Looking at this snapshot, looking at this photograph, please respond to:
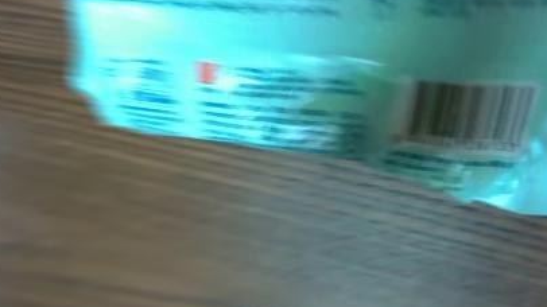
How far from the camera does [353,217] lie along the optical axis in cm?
14.2

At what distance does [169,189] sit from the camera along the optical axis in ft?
0.533

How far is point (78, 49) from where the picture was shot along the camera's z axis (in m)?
0.148

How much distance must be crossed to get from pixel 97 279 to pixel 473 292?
0.162 metres

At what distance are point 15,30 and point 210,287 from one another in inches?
4.76

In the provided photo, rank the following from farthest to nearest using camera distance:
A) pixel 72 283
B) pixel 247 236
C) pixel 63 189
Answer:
pixel 72 283, pixel 63 189, pixel 247 236

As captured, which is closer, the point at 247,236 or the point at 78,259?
the point at 247,236

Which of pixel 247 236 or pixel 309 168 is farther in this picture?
pixel 247 236

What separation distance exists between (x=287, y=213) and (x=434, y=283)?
0.054 meters

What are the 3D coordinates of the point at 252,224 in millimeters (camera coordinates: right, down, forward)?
(-8, 26, 157)

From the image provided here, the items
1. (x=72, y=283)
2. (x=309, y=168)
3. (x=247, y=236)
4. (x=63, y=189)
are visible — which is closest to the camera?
(x=309, y=168)

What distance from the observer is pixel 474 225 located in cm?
13.0

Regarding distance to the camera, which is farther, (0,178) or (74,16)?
(0,178)

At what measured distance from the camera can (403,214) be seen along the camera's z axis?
13.6cm

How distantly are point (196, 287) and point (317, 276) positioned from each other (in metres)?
0.056

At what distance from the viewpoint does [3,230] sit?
210 mm

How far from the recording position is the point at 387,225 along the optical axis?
139 millimetres

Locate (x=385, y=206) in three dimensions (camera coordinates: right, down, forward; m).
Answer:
(0.035, 0.017, 0.137)

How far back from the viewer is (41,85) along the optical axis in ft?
0.528

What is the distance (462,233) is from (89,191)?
14.1cm

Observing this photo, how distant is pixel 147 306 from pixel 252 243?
74 mm

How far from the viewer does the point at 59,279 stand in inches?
8.36

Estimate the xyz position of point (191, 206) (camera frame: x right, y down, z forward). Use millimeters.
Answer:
(-31, 20, 163)
